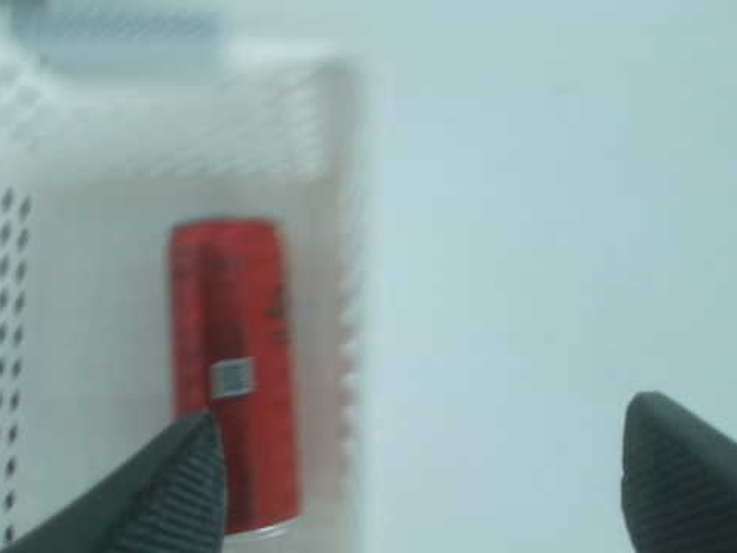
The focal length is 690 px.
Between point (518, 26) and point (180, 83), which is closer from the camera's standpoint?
point (180, 83)

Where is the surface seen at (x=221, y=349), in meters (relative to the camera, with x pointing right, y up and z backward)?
(-0.060, -0.030, -0.288)

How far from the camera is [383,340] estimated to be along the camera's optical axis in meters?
0.389

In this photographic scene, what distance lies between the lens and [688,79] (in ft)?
1.372

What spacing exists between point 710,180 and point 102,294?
34.7 centimetres

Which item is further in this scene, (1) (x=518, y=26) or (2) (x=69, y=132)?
(1) (x=518, y=26)

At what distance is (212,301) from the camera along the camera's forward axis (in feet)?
0.960

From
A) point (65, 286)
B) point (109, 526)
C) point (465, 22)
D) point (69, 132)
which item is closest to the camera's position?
point (109, 526)

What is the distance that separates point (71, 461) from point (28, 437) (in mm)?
23

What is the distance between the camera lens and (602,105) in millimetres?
414

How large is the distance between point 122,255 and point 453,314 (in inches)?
7.01

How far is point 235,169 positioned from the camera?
0.367 meters

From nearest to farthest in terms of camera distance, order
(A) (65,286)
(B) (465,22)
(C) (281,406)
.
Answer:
(C) (281,406) < (A) (65,286) < (B) (465,22)

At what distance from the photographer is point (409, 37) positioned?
0.420 meters

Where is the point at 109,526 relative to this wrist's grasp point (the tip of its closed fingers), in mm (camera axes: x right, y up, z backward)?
(-41, 2, 36)

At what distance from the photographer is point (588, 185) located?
1.331 feet

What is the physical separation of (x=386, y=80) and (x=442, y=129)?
0.148 feet

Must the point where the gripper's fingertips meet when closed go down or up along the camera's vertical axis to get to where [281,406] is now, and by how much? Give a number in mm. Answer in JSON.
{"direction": "down", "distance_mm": 24}

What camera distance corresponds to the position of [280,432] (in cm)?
29.5

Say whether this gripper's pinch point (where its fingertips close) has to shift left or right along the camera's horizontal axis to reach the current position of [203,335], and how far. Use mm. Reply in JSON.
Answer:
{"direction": "left", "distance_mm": 78}

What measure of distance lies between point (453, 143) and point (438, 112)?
0.021 metres

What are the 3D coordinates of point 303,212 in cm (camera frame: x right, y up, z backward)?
(-3.5, 3.4, -37.5)

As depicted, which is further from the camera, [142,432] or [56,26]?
[142,432]

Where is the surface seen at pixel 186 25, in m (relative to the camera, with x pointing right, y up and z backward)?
(-0.068, 0.094, -0.265)

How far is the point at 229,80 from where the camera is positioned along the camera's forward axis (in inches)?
11.24

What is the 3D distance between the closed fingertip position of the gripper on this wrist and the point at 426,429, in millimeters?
268

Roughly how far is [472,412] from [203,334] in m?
0.164
